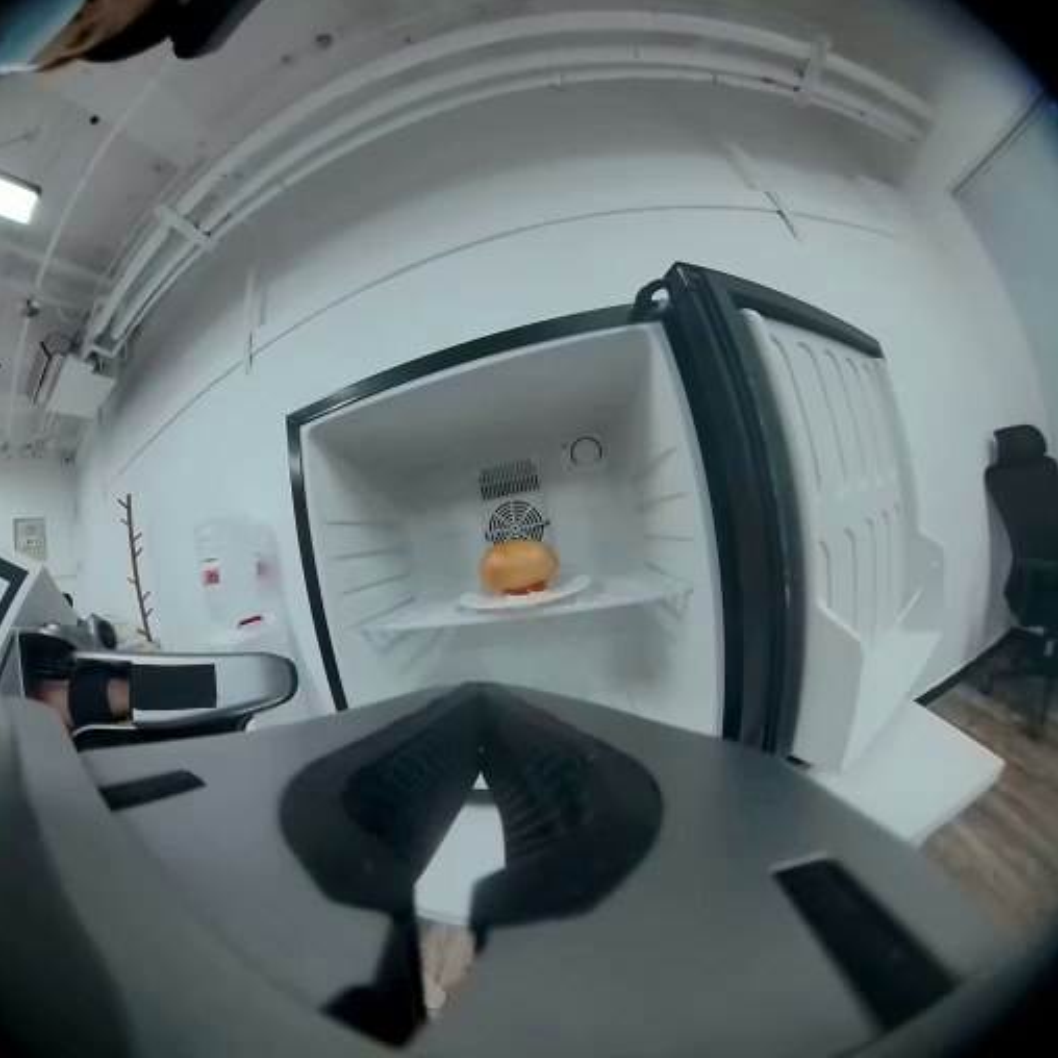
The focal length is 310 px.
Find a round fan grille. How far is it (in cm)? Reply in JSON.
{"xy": [515, 519], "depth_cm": 46.7}
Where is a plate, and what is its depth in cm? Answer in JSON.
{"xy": [486, 605], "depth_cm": 32.2}
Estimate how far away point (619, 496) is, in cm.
43.5
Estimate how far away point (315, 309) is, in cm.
112.8
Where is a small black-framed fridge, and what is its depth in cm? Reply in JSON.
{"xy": [698, 442], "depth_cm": 22.3}
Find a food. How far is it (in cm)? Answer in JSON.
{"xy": [515, 567], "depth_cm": 35.4}
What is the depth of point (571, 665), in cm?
45.3
